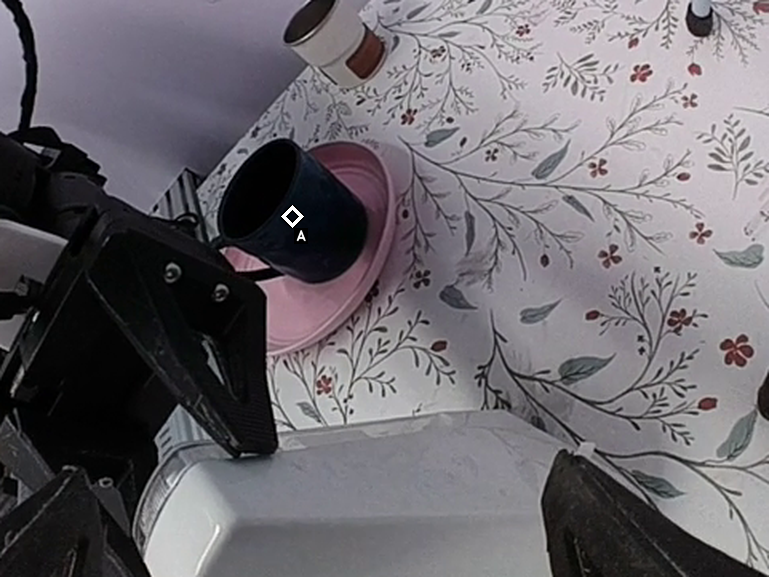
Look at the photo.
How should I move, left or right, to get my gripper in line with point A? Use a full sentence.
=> For alignment with point A, the direction of travel is left.
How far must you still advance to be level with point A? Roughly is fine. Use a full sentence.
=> For the fingertips to be even with point A, the arm must advance 28 cm.
